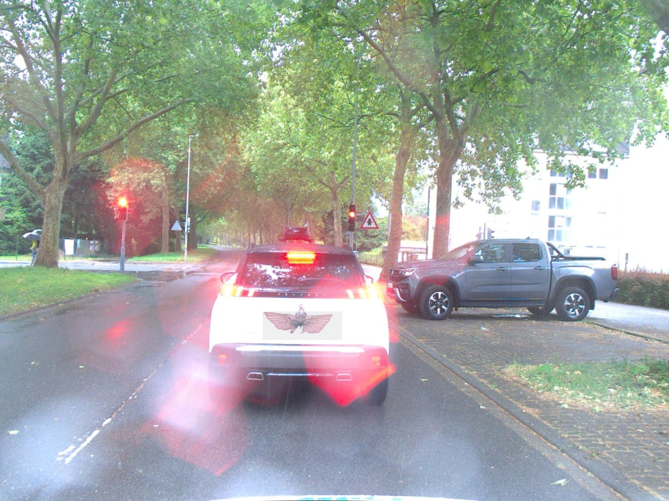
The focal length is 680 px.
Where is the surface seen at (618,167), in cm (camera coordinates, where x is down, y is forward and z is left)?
(-237, 2044, -848)

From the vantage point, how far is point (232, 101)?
94.4 feet

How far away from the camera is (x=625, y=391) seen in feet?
23.2

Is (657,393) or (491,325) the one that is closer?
(657,393)

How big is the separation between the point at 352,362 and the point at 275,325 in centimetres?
77

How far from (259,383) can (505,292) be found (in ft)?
34.4

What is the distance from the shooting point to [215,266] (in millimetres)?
6166

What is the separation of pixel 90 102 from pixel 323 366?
27.2m

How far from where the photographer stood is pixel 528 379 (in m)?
7.93

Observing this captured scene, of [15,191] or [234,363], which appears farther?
[15,191]

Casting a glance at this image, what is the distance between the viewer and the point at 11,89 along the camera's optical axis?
96.6 ft

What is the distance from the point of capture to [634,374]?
25.0 ft

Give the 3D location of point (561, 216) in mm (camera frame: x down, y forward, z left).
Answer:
(-2723, 56229, -18730)

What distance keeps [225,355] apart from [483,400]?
2.37m

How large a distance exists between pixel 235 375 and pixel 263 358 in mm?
308

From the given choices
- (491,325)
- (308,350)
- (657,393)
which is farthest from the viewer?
(491,325)

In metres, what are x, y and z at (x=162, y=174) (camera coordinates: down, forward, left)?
(-5.83, 53.65, 13.79)

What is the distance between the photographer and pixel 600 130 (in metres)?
19.4

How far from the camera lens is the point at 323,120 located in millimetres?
34660

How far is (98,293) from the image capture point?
19.6 meters

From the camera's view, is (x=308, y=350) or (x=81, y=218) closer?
(x=308, y=350)

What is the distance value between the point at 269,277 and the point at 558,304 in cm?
1127

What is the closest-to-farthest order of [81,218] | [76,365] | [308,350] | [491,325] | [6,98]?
[308,350] < [76,365] < [491,325] < [6,98] < [81,218]
